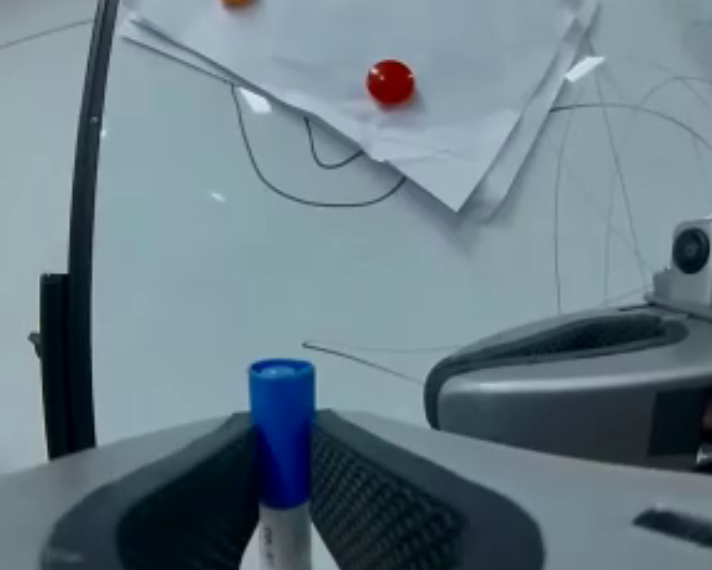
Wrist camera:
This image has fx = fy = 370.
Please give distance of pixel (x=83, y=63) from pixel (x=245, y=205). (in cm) About 149.8 cm
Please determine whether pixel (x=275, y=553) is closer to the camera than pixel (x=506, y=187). Yep
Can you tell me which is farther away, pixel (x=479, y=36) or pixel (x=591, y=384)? Pixel (x=479, y=36)
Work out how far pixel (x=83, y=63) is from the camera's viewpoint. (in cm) About 104.8 cm
